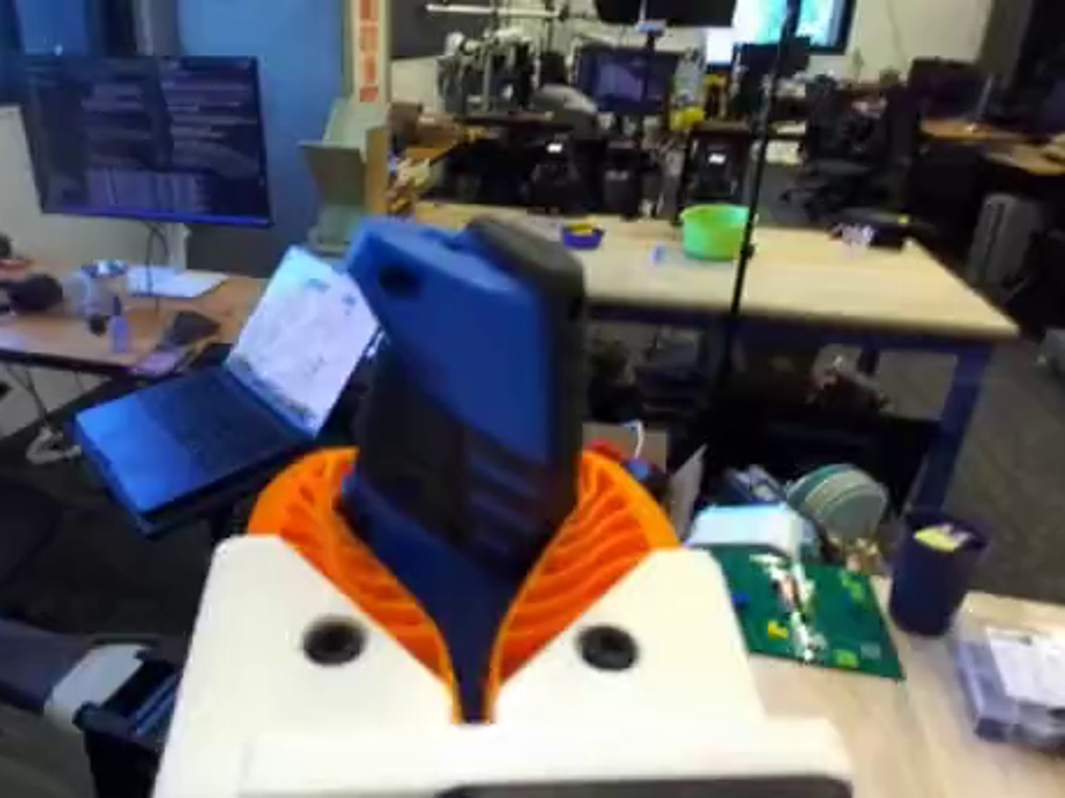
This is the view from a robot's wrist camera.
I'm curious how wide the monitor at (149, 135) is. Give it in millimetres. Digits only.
366
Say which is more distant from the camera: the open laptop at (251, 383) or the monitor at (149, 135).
monitor
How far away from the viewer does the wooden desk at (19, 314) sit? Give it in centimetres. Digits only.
189.9
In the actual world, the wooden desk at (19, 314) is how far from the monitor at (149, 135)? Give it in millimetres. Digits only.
503
